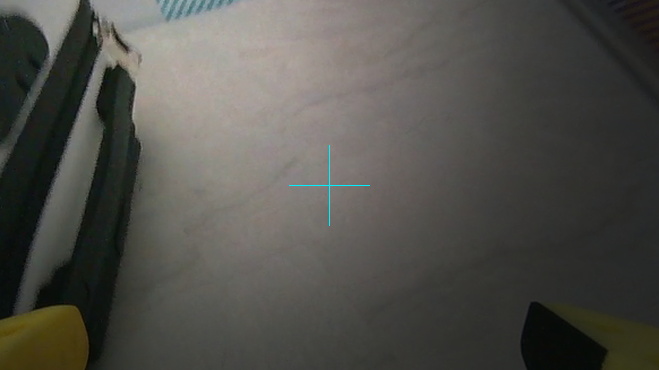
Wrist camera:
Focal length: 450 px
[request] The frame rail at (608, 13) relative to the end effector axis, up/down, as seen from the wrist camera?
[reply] Target offset 0.019 meters up.
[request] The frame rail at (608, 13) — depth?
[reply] Maybe 0.380 meters.
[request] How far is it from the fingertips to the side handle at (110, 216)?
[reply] I estimate 0.193 meters.
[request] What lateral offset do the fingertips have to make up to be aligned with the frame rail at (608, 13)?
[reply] 0.266 meters right, roughly.
